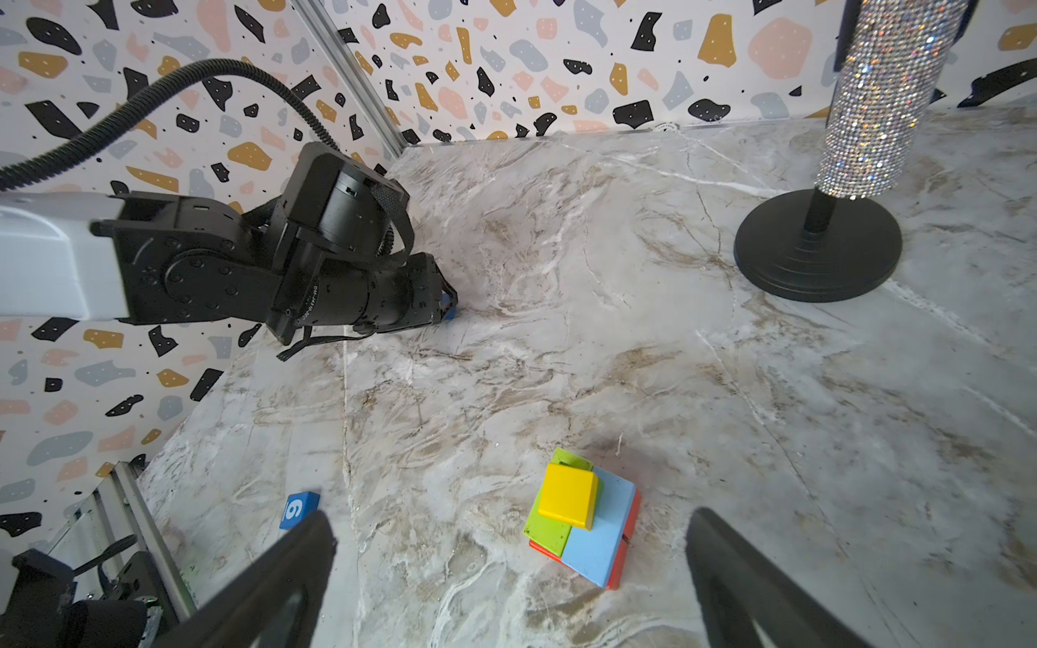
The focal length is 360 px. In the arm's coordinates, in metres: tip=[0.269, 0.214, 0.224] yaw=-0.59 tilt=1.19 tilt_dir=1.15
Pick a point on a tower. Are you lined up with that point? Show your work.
Tower: pixel (584, 516)
Spot straight below the gripper: (626, 596)
Gap right in the picture ≈ -0.006 m
Gap up in the picture ≈ 0.031 m
Picture right, in the arm's axes = (cos(yaw), sin(yaw)) = (cos(-0.59), sin(-0.59)) = (0.831, -0.556)
Picture up, in the arm's axes = (-sin(yaw), cos(yaw)) = (0.556, 0.831)
Move = gap right × picture right + gap up × picture up = -0.006 × (0.831, -0.556) + 0.031 × (0.556, 0.831) = (0.012, 0.029) m
New position = tip + move = (0.269, 0.214) + (0.012, 0.029) = (0.281, 0.243) m
Distance to move = √(0.012² + 0.029²) = 0.031 m
Lined up (within 0.02 m)? 0.031 ≥ 0.02, so no
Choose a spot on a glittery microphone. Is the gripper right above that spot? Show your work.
Glittery microphone: pixel (875, 112)
Spot straight below the gripper: (626, 596)
Gap right in the picture ≈ 0.184 m
Gap up in the picture ≈ 0.173 m
Picture right, in the arm's axes = (cos(yaw), sin(yaw)) = (cos(-0.59), sin(-0.59)) = (0.831, -0.556)
Picture up, in the arm's axes = (-sin(yaw), cos(yaw)) = (0.556, 0.831)
Move = gap right × picture right + gap up × picture up = 0.184 × (0.831, -0.556) + 0.173 × (0.556, 0.831) = (0.249, 0.041) m
New position = tip + move = (0.269, 0.214) + (0.249, 0.041) = (0.518, 0.255) m
Distance to move = √(0.249² + 0.041²) = 0.252 m
Lined up (within 0.02 m)? 0.252 ≥ 0.02, so no
